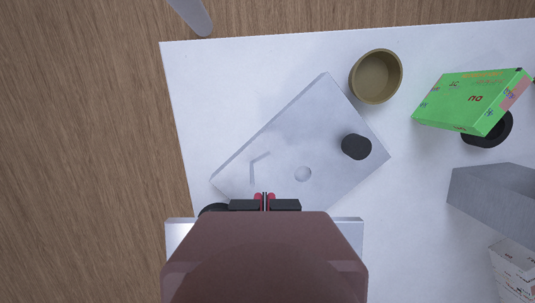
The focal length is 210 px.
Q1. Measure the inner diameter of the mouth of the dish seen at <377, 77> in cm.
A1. 5.6

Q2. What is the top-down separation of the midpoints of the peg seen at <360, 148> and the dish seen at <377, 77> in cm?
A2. 8.3

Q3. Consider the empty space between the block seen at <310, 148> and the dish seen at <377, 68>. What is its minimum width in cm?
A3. 1.0

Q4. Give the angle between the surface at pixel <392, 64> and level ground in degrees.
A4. 75

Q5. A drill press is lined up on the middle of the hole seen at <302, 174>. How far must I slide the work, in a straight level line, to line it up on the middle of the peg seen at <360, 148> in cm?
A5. 7.2

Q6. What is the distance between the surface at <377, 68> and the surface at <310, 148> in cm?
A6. 12.8

